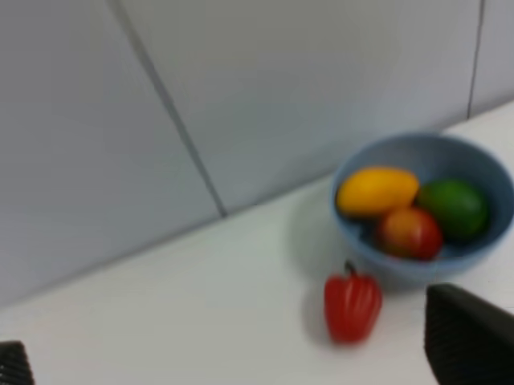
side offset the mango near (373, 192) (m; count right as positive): 0.119
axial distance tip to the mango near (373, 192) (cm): 37.8
